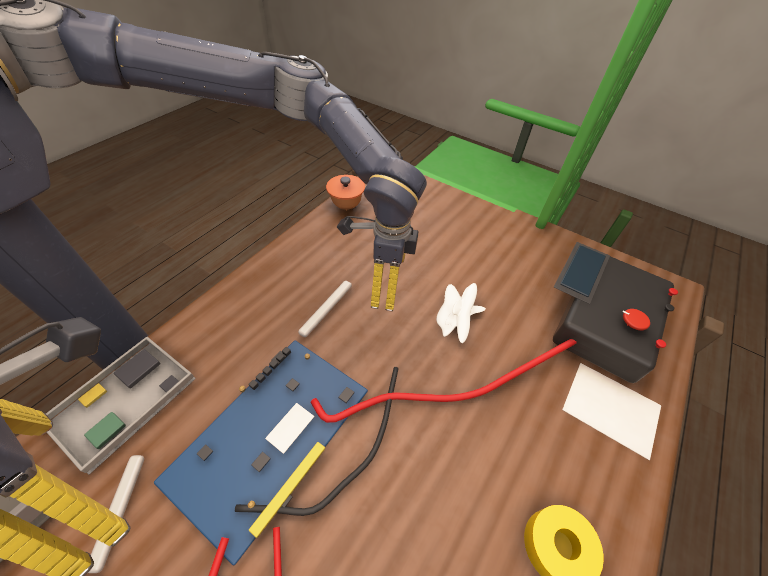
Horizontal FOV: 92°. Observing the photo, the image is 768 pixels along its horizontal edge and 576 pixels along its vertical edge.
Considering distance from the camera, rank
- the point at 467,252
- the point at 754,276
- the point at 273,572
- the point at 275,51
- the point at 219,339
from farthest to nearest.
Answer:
the point at 275,51, the point at 754,276, the point at 467,252, the point at 219,339, the point at 273,572

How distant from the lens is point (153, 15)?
2.667 meters

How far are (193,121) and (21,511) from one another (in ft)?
10.156

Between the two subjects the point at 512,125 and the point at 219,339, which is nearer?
the point at 219,339

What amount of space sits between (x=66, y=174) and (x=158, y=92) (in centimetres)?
96.4

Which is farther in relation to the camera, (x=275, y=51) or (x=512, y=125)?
(x=275, y=51)

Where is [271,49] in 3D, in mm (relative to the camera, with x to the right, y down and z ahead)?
(-1085, -2301, 3577)

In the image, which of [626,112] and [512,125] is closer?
[626,112]

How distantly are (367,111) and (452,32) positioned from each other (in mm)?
925

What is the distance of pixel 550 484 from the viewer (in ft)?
2.352

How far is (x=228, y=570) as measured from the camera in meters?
0.617

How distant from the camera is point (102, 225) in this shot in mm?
2191

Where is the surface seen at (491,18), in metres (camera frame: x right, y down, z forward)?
(0.688, -1.724, 2.372)

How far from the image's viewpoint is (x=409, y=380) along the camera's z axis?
0.843 meters

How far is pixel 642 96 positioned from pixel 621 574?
2503 mm

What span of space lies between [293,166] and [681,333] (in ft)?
7.912

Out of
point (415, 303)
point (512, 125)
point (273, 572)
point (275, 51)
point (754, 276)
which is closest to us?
point (273, 572)

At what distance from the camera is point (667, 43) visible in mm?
1982

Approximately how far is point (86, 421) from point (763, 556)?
6.842 feet

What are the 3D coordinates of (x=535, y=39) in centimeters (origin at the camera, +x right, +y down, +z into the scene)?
(94.3, -154.7, 230.8)

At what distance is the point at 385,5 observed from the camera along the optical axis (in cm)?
270.0

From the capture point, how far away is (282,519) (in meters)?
0.665

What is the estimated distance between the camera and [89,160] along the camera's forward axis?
2601mm
